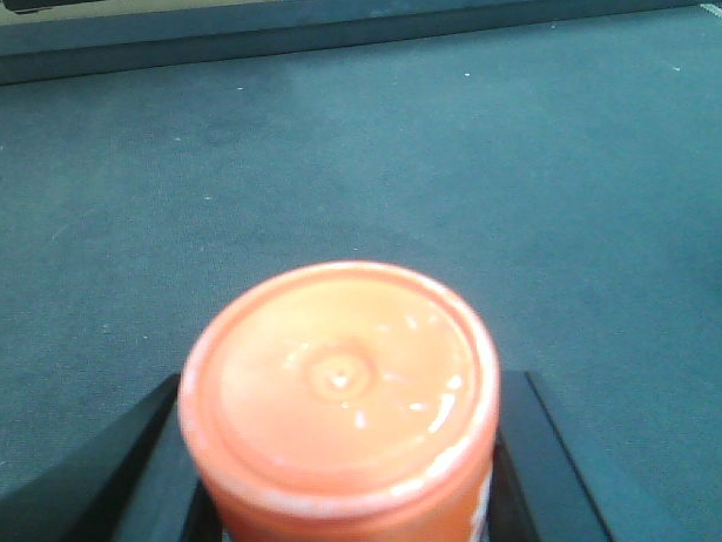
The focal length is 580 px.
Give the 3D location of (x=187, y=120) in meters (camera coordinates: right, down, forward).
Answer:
(-0.221, -0.192, 0.730)

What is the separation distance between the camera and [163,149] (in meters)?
0.686

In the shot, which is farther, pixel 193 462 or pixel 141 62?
pixel 141 62

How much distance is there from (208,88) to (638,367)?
615 mm

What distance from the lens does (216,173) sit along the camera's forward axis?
66.3cm

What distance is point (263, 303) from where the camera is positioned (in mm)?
99

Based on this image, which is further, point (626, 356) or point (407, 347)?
point (626, 356)

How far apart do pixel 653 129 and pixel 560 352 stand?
15.88 inches

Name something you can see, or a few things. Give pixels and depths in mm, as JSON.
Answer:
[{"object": "orange-capped tub", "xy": [336, 383], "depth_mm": 87}]

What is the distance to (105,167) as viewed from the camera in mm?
662

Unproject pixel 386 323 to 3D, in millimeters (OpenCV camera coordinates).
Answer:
(4, 8, 95)

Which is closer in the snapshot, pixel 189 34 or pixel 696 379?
pixel 696 379

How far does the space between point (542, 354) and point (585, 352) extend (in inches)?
1.48

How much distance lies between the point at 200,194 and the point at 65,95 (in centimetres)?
28.5

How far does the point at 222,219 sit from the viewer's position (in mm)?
611

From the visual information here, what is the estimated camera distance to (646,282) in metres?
0.578

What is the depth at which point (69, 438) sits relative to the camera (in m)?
0.440

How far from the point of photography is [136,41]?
2.480 ft
